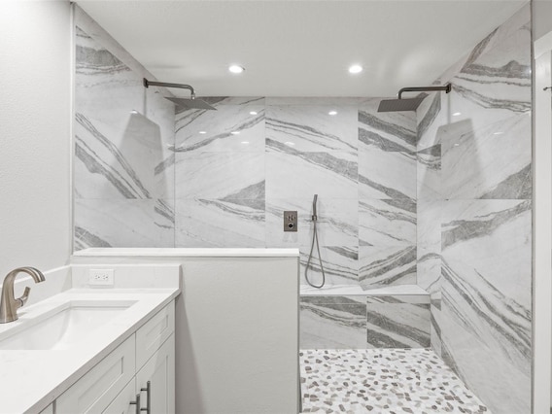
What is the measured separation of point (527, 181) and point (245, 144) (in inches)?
95.6

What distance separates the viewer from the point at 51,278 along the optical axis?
63.0 inches

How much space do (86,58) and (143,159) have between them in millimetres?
922

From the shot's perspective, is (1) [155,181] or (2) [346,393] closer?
(2) [346,393]

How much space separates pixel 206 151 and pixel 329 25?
6.04ft

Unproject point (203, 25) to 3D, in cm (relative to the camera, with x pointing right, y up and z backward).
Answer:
(-45, 113, -198)

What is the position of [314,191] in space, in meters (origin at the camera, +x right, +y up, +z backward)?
(0.41, 0.16, -3.29)

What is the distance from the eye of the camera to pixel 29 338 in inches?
51.5

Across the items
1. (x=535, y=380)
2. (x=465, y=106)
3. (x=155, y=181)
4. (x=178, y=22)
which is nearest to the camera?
(x=535, y=380)

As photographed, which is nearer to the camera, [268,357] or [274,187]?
[268,357]

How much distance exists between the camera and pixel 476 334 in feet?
6.97

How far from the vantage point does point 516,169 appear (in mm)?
1756

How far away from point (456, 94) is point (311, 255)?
1.95 m

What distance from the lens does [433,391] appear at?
7.31 ft

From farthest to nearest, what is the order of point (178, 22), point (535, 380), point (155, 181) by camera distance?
point (155, 181) → point (178, 22) → point (535, 380)

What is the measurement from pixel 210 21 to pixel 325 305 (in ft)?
7.99

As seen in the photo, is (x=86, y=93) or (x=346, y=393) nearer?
(x=86, y=93)

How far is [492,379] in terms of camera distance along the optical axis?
6.45 feet

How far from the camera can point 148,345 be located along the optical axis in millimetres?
1413

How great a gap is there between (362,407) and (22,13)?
2.86 m

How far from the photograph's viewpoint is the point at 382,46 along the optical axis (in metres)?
2.19

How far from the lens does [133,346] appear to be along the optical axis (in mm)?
1278

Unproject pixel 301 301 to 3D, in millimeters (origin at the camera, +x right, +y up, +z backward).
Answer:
(248, -896, -2957)
